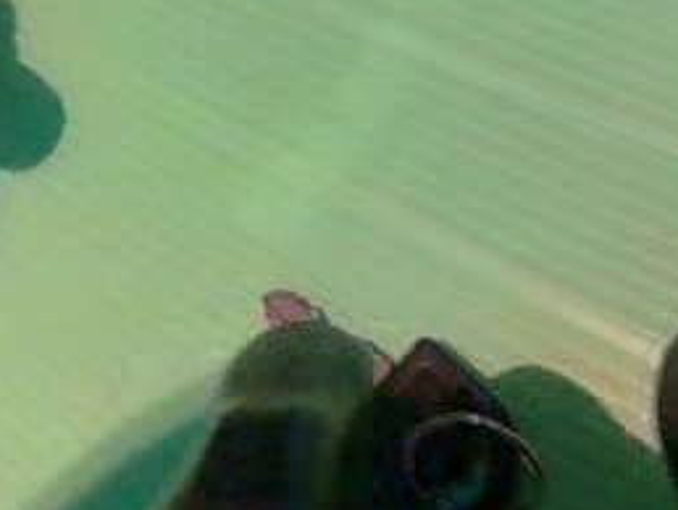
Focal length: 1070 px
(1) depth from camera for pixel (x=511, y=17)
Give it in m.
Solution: 0.133 m
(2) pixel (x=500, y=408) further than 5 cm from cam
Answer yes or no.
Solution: Yes
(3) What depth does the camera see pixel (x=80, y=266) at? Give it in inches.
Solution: 6.1 in
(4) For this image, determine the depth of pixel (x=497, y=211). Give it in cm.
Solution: 12.5 cm
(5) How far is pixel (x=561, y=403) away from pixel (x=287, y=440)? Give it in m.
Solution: 0.043 m
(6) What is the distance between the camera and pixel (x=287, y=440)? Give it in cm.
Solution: 7.9 cm
